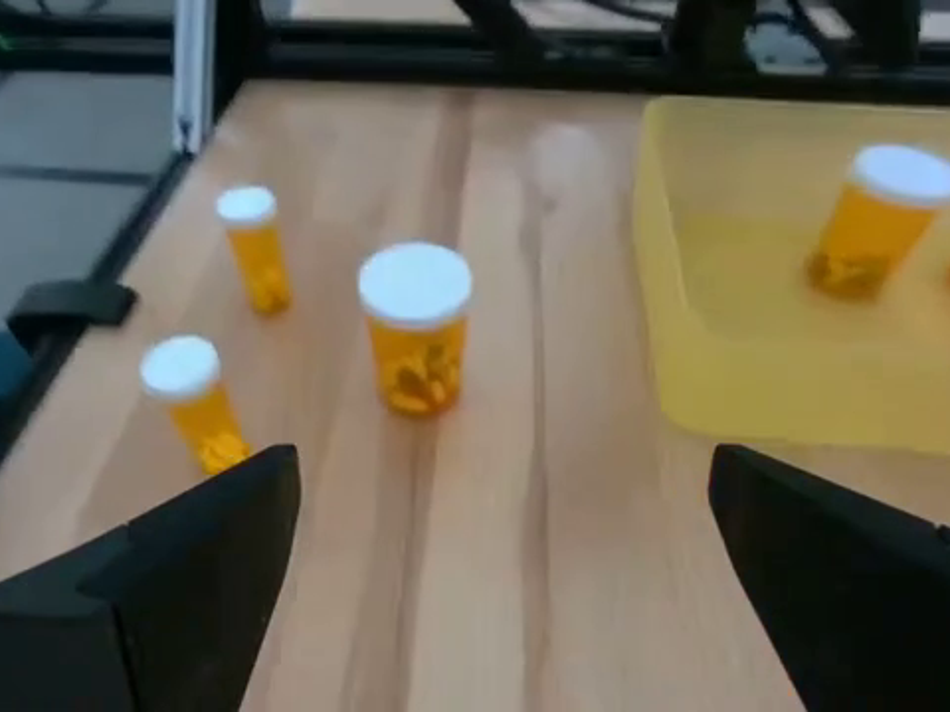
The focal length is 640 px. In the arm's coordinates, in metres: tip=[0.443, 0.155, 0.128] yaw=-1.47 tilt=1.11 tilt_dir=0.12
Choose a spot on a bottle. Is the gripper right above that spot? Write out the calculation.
Bottle: pixel (903, 184)
Where the gripper would land: (486, 702)
Error right in the image ≈ 0.197 m
Error up in the image ≈ 0.196 m
Image right, in the arm's axes = (cos(yaw), sin(yaw)) = (cos(-1.47), sin(-1.47)) = (0.101, -0.995)
Image up, in the arm's axes = (-sin(yaw), cos(yaw)) = (0.995, 0.101)
Move = error right · image right + error up · image up = 0.197 · (0.101, -0.995) + 0.196 · (0.995, 0.101) = (0.215, -0.176) m
Goal = tip + move = (0.443, 0.155) + (0.215, -0.176) = (0.658, -0.021) m
Length of the move = √(0.215² + (-0.176)²) = 0.278 m
Lined up (within 0.02 m)? 0.278 ≥ 0.02, so no
